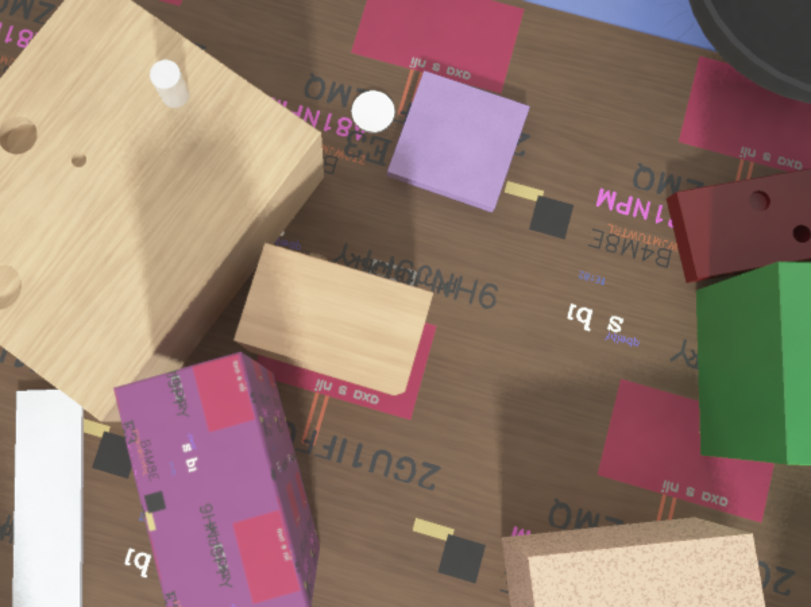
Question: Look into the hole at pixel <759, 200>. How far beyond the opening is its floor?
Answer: 0.3 cm

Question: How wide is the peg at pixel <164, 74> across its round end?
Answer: 1.2 cm

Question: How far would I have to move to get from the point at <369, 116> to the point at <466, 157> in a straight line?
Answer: 5.4 cm

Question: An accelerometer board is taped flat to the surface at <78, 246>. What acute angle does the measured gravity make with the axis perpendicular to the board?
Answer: 0 degrees

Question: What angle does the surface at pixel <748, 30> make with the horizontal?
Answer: 3 degrees

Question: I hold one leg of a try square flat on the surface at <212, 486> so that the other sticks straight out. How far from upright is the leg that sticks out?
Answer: 0 degrees

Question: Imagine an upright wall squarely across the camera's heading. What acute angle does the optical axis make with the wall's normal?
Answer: 80 degrees

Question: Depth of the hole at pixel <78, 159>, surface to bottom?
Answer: 0.3 cm

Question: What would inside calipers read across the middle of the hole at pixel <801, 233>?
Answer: 0.9 cm

